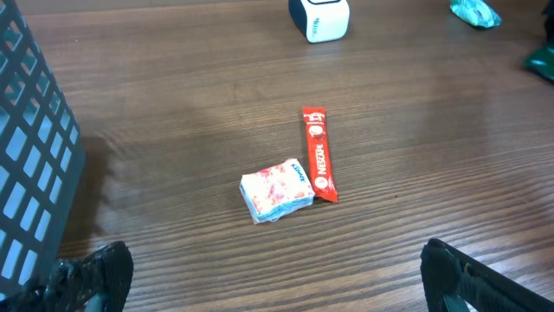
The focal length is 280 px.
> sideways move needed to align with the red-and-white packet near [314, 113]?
right: 2.1in
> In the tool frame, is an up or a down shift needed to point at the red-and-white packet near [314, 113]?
down
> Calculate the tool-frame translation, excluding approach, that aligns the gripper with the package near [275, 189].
left: 0.1in / down: 3.7in
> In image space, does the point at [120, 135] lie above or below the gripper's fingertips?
above
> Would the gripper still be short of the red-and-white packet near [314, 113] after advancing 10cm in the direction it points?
yes
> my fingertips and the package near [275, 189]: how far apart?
around 8.2in
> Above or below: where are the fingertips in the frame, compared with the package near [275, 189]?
below
